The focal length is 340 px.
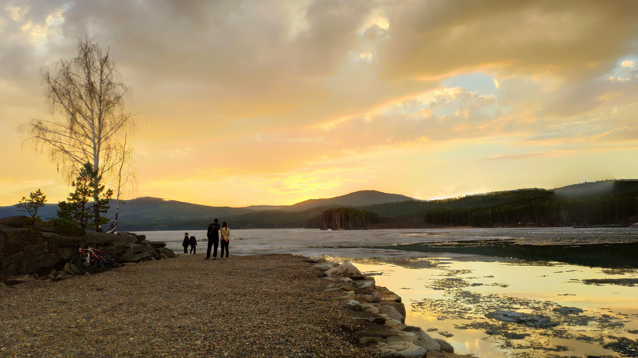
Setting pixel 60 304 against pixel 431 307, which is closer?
pixel 60 304

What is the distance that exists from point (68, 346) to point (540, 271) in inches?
791

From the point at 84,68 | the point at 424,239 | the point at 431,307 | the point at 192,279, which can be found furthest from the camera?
the point at 424,239

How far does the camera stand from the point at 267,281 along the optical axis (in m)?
13.3

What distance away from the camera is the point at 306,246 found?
44.3 meters

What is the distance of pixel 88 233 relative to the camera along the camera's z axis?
53.5ft

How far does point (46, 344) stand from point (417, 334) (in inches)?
282

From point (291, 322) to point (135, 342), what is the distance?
2923 mm

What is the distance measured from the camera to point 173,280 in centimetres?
1314

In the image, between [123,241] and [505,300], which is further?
[123,241]

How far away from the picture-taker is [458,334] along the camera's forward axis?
8.57 m

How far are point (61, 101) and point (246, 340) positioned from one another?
2486 cm

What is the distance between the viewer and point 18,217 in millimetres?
13884

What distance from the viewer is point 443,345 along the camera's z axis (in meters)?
7.28

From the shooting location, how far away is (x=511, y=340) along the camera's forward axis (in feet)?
26.3

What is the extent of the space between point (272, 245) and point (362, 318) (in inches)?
1512

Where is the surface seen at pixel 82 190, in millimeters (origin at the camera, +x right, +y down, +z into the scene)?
(-12796, 637, 18258)

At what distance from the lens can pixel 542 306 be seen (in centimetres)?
1082

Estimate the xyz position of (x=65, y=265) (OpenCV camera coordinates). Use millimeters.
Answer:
(-10485, 3589, 13966)

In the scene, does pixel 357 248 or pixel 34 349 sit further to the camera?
pixel 357 248

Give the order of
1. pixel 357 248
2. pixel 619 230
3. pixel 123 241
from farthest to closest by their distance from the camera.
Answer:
pixel 619 230, pixel 357 248, pixel 123 241

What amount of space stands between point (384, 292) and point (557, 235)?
61.7m

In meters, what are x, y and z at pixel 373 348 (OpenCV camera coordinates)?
(0.99, 3.07, 6.04)
